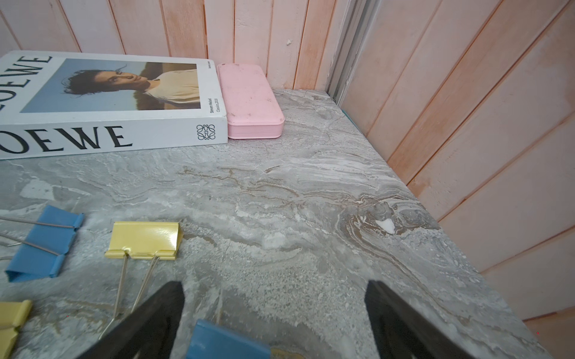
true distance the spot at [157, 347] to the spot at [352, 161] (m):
0.285
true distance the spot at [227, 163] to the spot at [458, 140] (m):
0.307
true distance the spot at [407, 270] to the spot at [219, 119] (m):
0.258
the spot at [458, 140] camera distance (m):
0.266
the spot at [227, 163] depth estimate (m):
0.256
